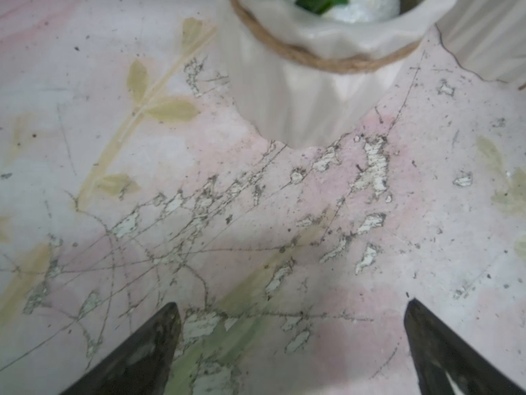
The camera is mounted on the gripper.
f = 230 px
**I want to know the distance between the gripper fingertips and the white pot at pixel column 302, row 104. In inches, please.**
3 in

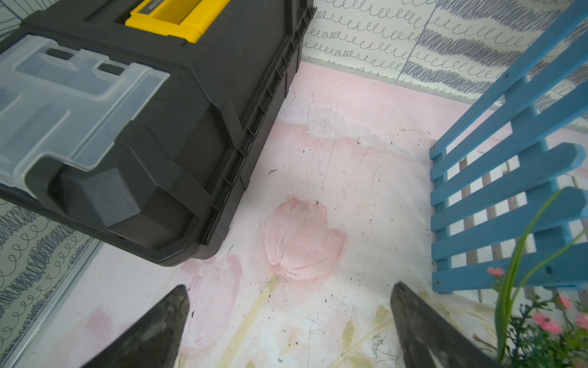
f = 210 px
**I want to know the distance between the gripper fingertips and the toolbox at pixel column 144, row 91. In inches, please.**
6 in

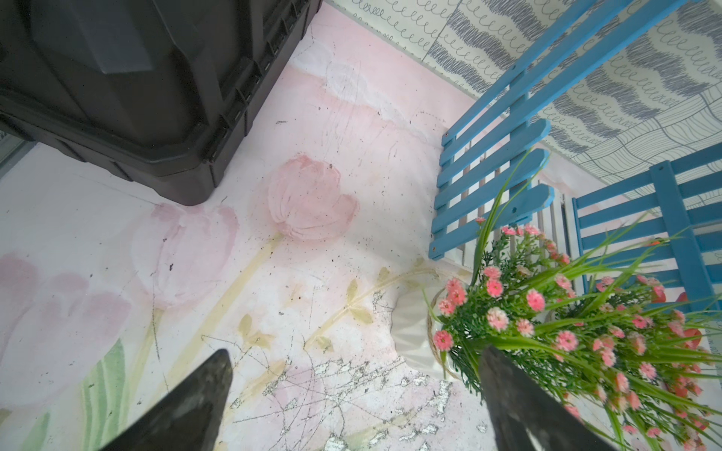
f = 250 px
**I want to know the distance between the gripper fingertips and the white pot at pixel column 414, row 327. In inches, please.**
7 in

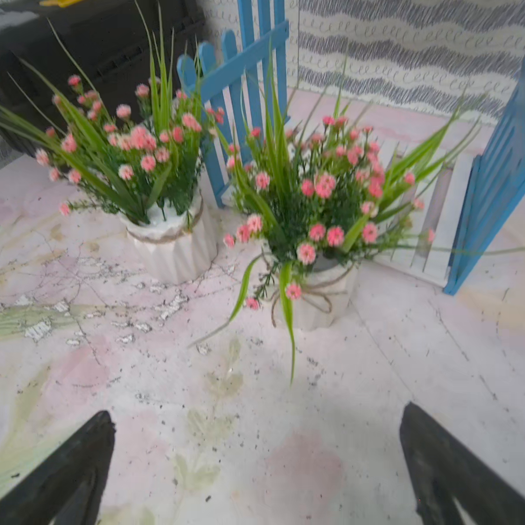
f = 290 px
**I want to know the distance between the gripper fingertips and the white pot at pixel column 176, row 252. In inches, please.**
9 in

